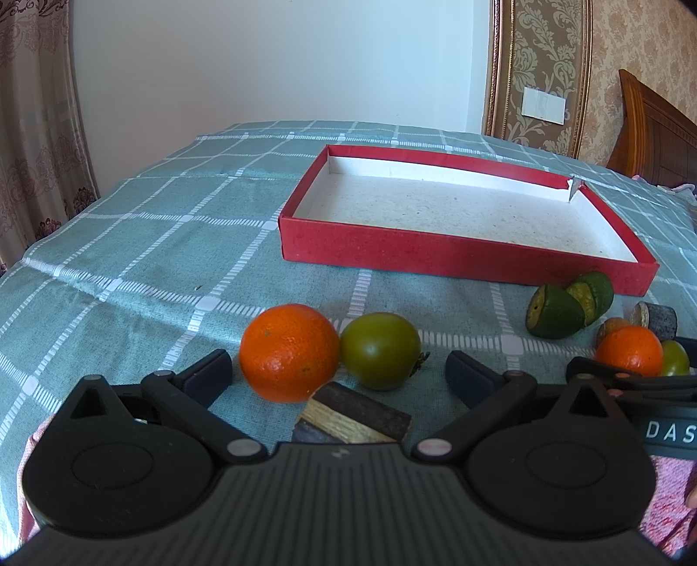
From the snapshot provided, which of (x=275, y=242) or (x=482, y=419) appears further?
(x=275, y=242)

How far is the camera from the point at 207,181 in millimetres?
359

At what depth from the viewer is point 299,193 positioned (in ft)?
0.81

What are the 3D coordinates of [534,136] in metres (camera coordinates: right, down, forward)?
(0.588, -0.422, 0.786)

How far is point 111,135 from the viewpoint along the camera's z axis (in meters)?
0.75

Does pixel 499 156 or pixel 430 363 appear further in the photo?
pixel 499 156

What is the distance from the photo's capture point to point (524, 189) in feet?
1.09

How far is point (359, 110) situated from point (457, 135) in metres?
0.34

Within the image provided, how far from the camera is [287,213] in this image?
0.22m

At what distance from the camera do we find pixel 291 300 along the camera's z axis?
191 millimetres

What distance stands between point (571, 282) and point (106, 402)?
0.809ft

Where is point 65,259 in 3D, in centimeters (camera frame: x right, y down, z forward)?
(-26.0, -1.6, 22.7)

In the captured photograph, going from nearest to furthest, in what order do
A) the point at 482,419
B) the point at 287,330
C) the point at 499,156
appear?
1. the point at 482,419
2. the point at 287,330
3. the point at 499,156

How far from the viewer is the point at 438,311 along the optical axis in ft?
0.61

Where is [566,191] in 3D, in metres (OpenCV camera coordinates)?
(0.283, -0.105, 0.324)

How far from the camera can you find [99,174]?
0.81 meters

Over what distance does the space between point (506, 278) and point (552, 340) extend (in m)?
0.06

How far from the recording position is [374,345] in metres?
0.13

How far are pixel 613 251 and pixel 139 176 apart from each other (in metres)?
0.61

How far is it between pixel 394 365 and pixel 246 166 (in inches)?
13.64

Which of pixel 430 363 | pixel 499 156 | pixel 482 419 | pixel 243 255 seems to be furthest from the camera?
pixel 499 156

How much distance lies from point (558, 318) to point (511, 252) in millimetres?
52

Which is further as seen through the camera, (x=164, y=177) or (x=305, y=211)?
(x=164, y=177)
